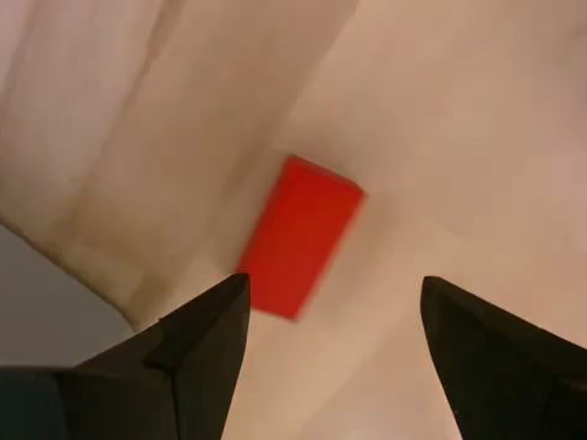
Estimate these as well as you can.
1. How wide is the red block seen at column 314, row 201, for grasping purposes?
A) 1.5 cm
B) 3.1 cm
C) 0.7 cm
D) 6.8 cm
B)
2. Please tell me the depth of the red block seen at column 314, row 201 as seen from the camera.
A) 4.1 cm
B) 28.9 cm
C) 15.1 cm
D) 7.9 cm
C)
